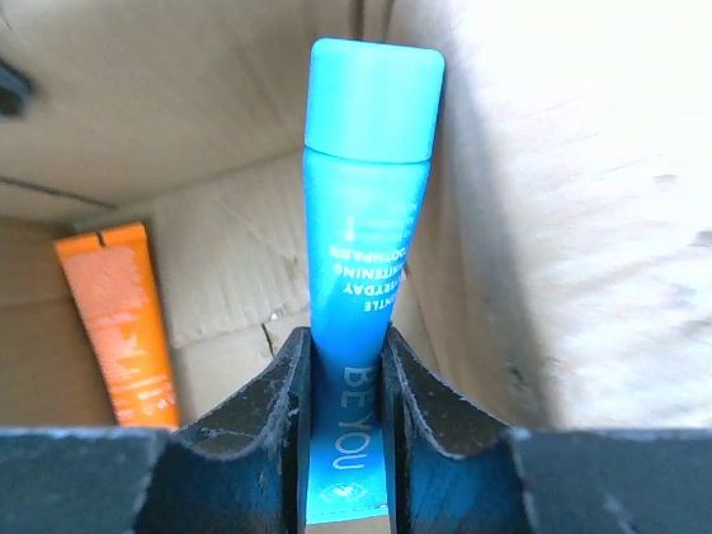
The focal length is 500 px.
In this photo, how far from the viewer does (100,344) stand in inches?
10.92

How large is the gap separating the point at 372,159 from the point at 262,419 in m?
0.052

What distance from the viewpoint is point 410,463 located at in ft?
0.245

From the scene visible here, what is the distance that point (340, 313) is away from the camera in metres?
0.114

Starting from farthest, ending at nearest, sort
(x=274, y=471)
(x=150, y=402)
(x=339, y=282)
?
(x=150, y=402)
(x=339, y=282)
(x=274, y=471)

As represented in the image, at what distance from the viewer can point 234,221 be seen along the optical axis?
1.011 ft

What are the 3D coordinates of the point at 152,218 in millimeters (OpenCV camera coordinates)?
(-124, -29, 303)

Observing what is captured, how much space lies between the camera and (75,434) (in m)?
0.034

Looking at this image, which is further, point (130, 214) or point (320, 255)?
point (130, 214)

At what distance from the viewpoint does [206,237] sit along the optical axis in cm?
30.9

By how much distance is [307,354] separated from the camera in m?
0.122

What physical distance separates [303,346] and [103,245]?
20.7 cm

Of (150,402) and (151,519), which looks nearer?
(151,519)

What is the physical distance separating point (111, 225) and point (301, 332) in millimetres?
215

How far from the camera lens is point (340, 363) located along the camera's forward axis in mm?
119

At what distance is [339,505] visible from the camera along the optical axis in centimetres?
14.1

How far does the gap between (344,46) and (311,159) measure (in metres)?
0.023

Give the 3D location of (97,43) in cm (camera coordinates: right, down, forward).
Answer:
(-6.6, -5.7, 12.7)

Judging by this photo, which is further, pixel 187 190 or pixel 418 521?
pixel 187 190

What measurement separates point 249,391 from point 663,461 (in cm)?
7.6

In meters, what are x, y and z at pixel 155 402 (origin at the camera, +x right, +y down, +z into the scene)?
(-0.114, 0.078, 0.279)

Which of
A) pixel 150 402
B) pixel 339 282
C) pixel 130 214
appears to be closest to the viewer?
pixel 339 282

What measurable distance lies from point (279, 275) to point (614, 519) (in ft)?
0.930
